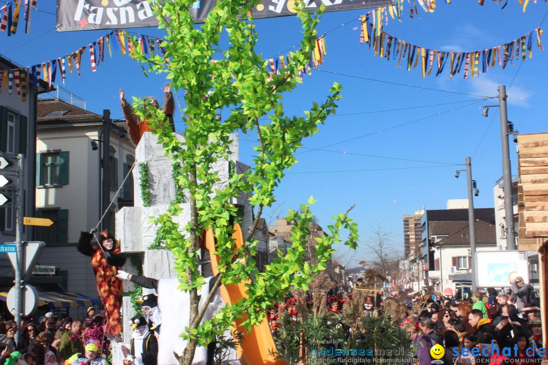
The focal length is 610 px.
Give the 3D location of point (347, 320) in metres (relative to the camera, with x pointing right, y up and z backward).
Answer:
(0.76, -1.43, -6.29)

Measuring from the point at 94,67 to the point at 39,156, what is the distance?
23.5m

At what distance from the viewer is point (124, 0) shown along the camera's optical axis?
6.25 metres

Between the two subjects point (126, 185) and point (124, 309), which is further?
point (126, 185)

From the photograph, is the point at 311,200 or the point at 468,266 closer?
the point at 311,200

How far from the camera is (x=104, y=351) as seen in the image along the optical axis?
29.4 ft

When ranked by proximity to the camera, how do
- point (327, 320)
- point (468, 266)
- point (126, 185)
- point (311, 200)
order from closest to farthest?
point (311, 200) → point (327, 320) → point (126, 185) → point (468, 266)

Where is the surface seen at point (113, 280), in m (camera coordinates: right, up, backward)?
(-2.16, -1.32, -8.19)

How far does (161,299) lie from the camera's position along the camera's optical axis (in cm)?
632

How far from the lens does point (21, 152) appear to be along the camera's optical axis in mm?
23344

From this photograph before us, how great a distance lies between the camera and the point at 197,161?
451 cm

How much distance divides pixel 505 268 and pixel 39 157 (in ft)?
81.5

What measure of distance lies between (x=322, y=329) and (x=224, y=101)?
2764 millimetres

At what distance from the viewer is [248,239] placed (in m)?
4.69

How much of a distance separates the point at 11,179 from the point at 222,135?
646 centimetres

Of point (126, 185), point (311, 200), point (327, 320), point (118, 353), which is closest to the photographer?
point (311, 200)

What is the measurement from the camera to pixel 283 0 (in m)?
6.02

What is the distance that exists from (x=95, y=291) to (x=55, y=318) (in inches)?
467

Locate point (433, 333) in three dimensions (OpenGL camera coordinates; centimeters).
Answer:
(217, -205, -824)

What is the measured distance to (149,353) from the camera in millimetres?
6676

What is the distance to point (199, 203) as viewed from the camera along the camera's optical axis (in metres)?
4.36

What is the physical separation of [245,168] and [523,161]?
3598 mm

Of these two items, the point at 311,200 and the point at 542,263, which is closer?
the point at 311,200
